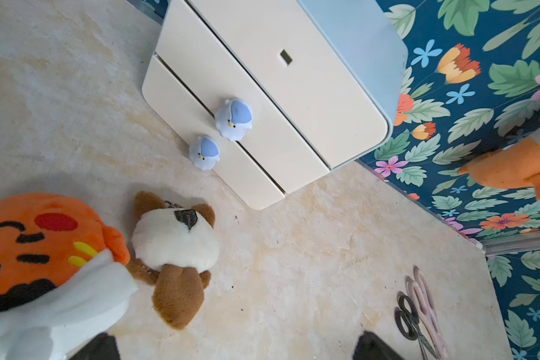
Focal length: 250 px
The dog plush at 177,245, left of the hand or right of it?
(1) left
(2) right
(1) left
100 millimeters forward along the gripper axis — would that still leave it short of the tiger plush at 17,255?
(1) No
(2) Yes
(1) No
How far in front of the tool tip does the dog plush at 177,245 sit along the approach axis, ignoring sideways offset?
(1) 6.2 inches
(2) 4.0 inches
(2) 4.0 inches
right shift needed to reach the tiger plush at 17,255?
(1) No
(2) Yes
(1) No
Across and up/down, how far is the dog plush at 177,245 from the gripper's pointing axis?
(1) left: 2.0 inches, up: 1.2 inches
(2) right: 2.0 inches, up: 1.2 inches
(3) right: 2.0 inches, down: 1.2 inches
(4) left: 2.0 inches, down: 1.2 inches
(4) left: 2.0 inches, down: 1.2 inches
